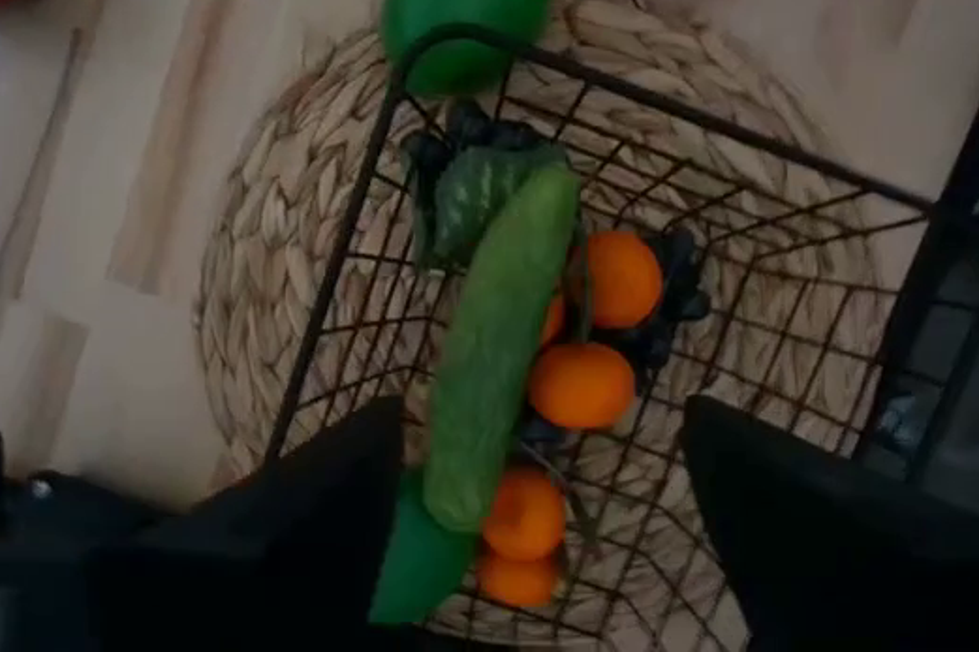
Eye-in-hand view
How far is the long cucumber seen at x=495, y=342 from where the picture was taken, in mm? 218
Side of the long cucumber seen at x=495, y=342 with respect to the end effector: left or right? left
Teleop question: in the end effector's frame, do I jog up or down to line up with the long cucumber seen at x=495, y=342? down
